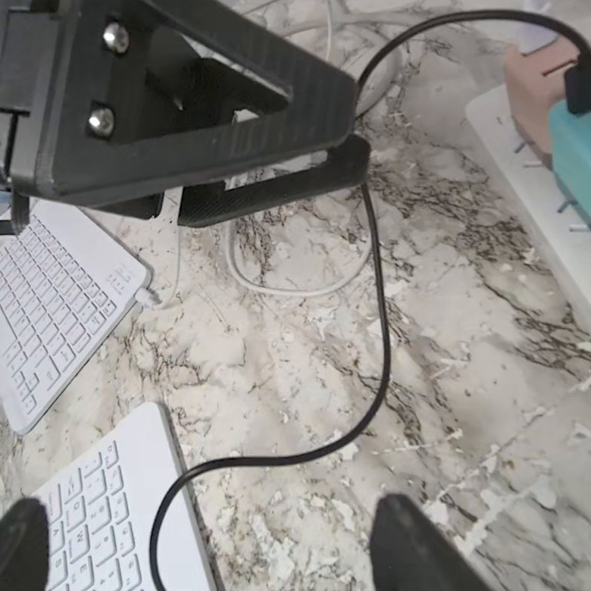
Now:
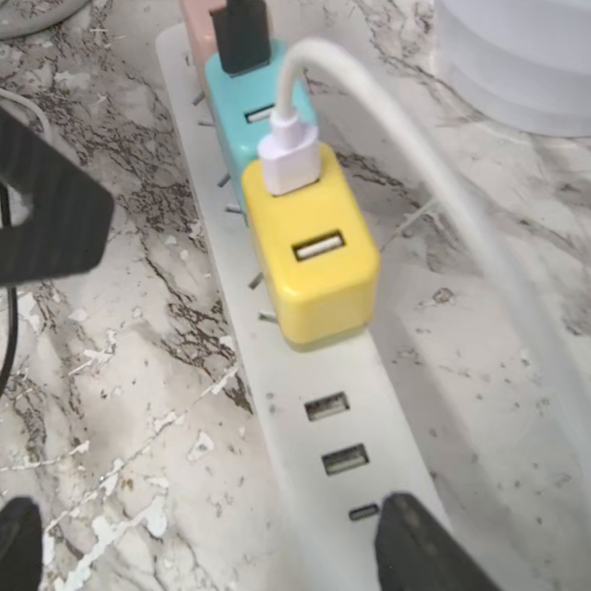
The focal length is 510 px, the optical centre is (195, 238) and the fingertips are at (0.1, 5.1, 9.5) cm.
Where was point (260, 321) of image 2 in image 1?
out of view
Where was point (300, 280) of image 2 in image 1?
out of view
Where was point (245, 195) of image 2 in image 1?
out of view
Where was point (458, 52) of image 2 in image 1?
out of view
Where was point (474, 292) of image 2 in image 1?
out of view
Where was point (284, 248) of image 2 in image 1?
out of view
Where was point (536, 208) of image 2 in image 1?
out of view
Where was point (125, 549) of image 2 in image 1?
[518, 516]
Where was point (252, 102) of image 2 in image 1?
out of view
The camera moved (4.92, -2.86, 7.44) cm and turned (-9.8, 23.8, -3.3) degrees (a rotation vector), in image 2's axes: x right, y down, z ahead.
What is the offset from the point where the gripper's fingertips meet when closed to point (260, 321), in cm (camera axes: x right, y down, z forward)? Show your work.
Match in image 1: out of view, so can't triangulate
Depth ≈ 16.5 cm
Right of the camera ≈ 2.1 cm
Down from the camera ≈ 2.5 cm
From the fingertips = (right, down, depth) − fingertips = (2.1, 2.5, 16.5) − (0.1, 5.1, 9.5) = (2.0, -2.6, 7.0) cm
If I closed now, would that point be between the fingertips? no
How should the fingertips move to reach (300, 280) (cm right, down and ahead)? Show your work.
Match in image 1: out of view, so can't triangulate
Depth ≈ 12.3 cm
Right of the camera = (x − centre x) × depth ÷ focal length = (300 − 195) × 12.3 ÷ 510 = 2.5 cm
Down from the camera = (y − centre y) × depth ÷ focal length = (280 − 238) × 12.3 ÷ 510 = 1.0 cm
From the fingertips = (right, down, depth) − fingertips = (2.5, 1.0, 12.3) − (0.1, 5.1, 9.5) = (2.4, -4.1, 2.8) cm
If I closed now, would that point be between the fingertips? no
